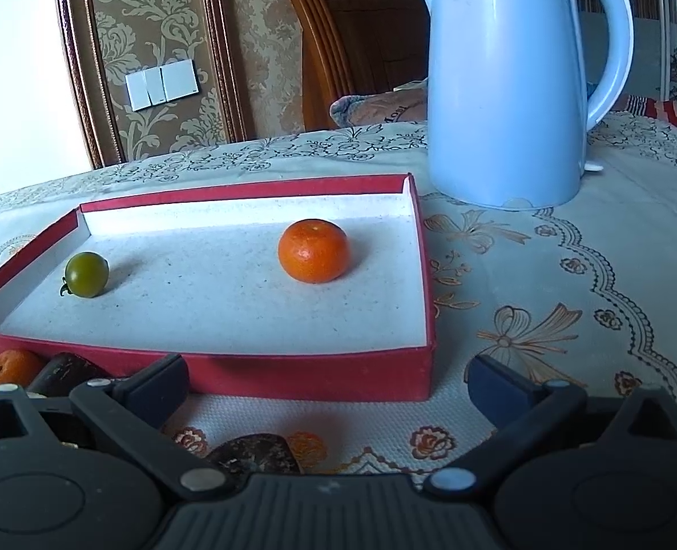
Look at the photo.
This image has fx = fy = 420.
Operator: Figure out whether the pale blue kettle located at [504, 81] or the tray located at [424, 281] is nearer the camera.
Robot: tray
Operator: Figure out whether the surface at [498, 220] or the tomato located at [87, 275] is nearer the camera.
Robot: tomato located at [87, 275]
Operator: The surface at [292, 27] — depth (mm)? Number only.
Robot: 1107
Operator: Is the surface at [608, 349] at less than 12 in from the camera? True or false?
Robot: True.
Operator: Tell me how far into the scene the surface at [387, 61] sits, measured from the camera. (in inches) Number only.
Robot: 48.7
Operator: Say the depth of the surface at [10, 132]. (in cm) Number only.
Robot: 71.1
